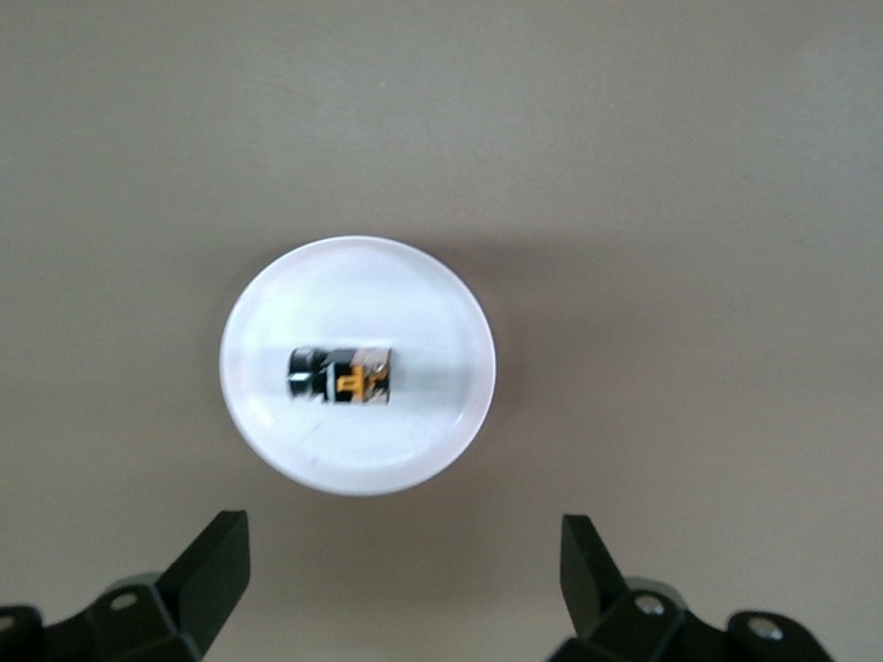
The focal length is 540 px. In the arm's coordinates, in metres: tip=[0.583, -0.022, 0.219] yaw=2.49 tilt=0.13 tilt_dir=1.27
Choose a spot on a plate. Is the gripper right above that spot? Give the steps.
Plate: pixel (415, 288)
Spot straight below the gripper: (412, 344)
Gap right in the picture ≈ 0.003 m
Gap up in the picture ≈ 0.040 m
Picture right, in the arm's axes = (cos(yaw), sin(yaw)) = (cos(2.49), sin(2.49)) = (-0.795, 0.606)
Picture up, in the arm's axes = (-sin(yaw), cos(yaw)) = (-0.606, -0.795)
Move = gap right × picture right + gap up × picture up = 0.003 × (-0.795, 0.606) + 0.040 × (-0.606, -0.795) = (-0.027, -0.030) m
Goal = tip + move = (0.583, -0.022) + (-0.027, -0.030) = (0.556, -0.052) m
Distance to move = √((-0.027)² + (-0.030)²) = 0.040 m
Lined up (within 0.02 m)? 0.040 ≥ 0.02, so no
